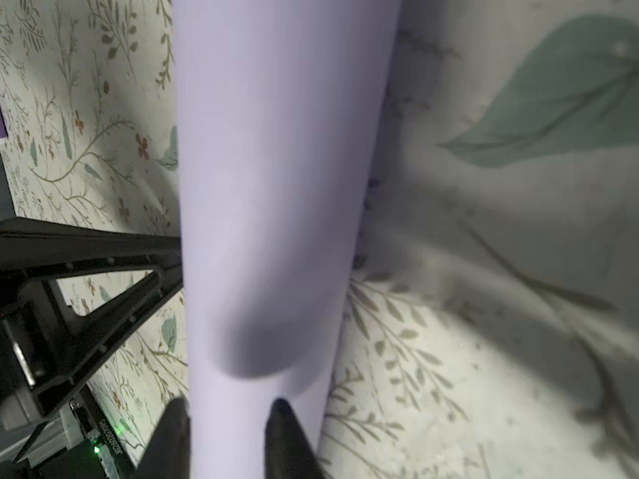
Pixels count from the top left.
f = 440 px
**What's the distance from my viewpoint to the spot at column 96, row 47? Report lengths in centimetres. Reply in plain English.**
The depth of the spot at column 96, row 47 is 18.3 centimetres.

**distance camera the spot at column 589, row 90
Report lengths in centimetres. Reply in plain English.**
The distance from the camera to the spot at column 589, row 90 is 7.3 centimetres.

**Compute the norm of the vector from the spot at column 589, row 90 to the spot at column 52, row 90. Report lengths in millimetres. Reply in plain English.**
The spot at column 589, row 90 and the spot at column 52, row 90 sit about 284 millimetres from each other.

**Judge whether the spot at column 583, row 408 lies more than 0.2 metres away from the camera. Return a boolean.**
false

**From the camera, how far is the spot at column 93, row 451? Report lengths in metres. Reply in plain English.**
The z-distance from the camera to the spot at column 93, row 451 is 0.422 metres.

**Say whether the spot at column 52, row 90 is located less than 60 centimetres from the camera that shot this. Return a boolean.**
true

